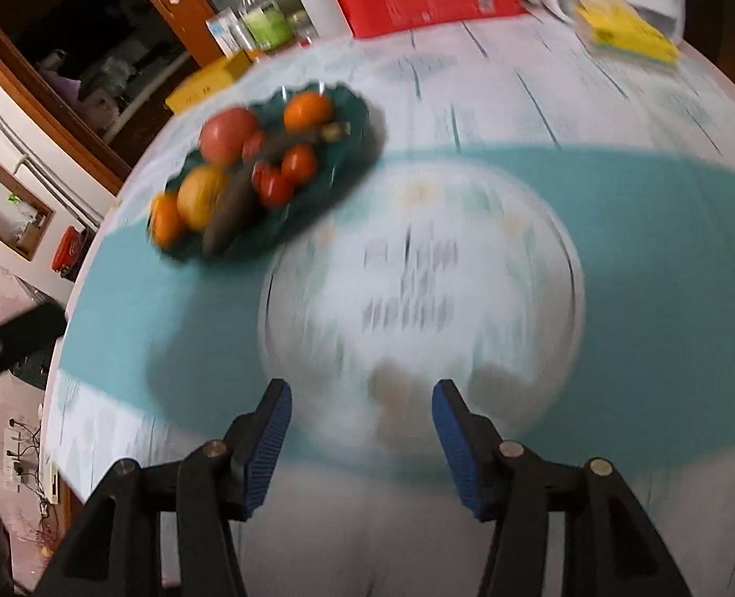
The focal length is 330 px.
point (383, 542) or point (189, 310) in front: point (383, 542)
point (554, 177) behind point (615, 278) (depth) (millimeters): 40
3D dist point (189, 310) to point (383, 542) (millimeters): 222
